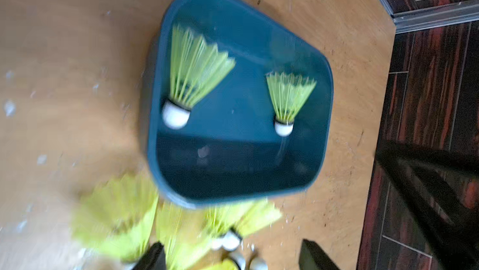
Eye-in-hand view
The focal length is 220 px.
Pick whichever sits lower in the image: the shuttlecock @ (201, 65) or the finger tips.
The finger tips.
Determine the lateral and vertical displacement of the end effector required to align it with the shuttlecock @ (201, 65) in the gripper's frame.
0.022 m left and 0.048 m up.
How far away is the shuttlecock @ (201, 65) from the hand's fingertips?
Around 0.139 m.
